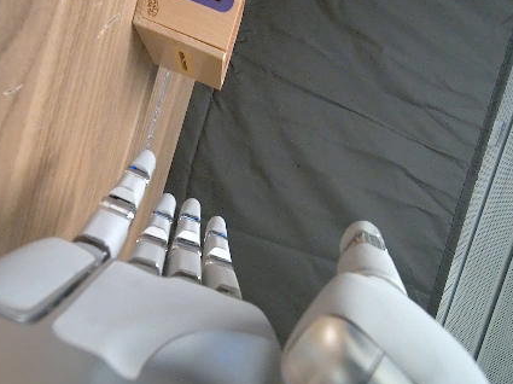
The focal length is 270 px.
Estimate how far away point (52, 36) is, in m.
0.153
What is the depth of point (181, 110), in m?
0.590
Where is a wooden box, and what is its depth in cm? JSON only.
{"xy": [187, 15], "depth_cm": 24.3}
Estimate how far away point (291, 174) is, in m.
0.705
